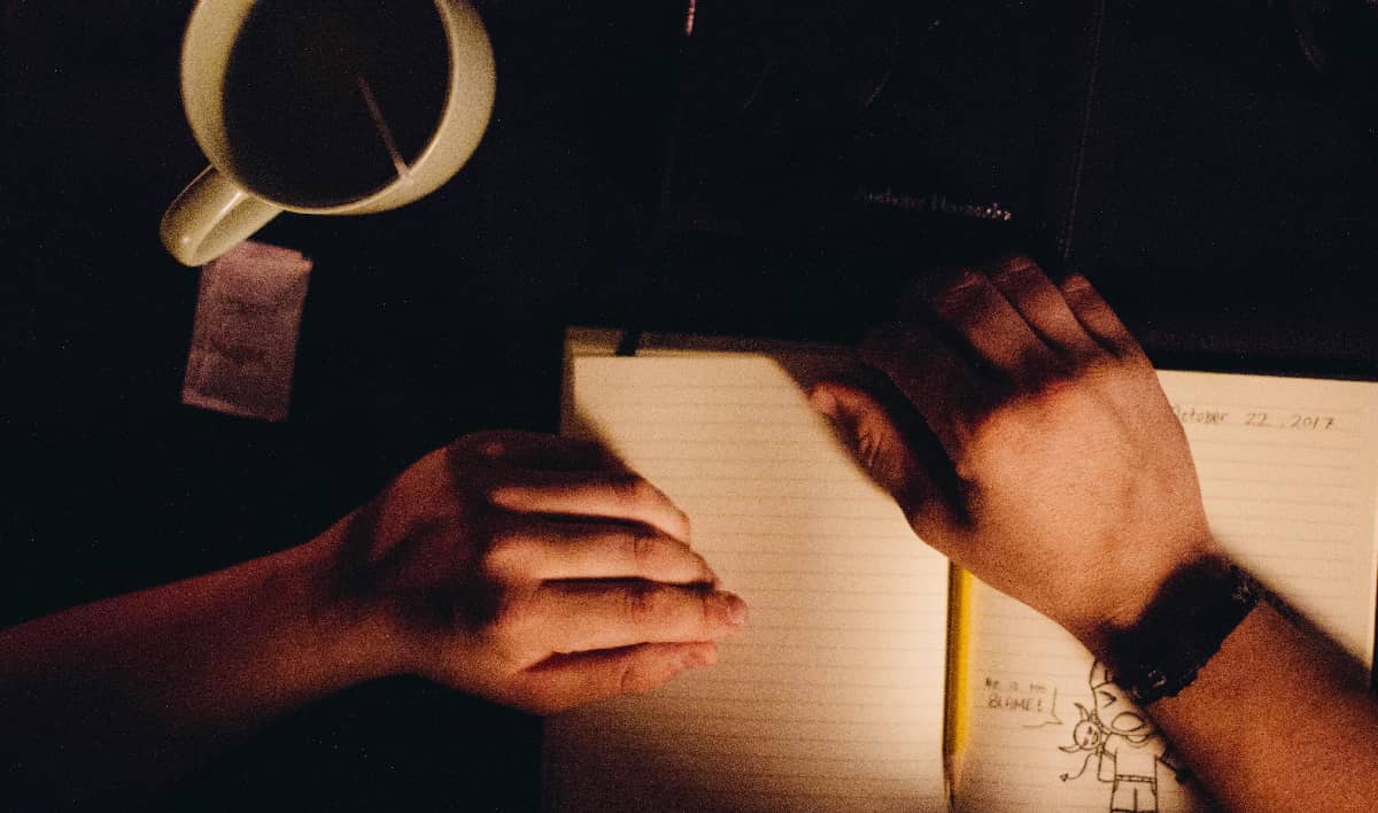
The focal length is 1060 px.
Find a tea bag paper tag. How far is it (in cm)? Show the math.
Pixel: (247, 331)
Edge pixels: (229, 413), (266, 244)
Span in the image = sqrt((266 - 229)^2 + (413 - 244)^2) = 173 px
Actual span: about 6.1 cm
Depth = focal length * actual span / span in the image = 1060 * 6.1 / 173 = 37.4 cm
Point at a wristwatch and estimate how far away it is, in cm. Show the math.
Pixel: (1179, 628)
Edge pixels: (1122, 688), (1241, 570)
Span in the image = sqrt((1241 - 1122)^2 + (688 - 570)^2) = 168 px
Actual span: about 5.3 cm
Depth = focal length * actual span / span in the image = 1060 * 5.3 / 168 = 33.4 cm
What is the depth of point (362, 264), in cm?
37.4
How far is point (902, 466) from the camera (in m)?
0.343
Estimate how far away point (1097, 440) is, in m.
0.332
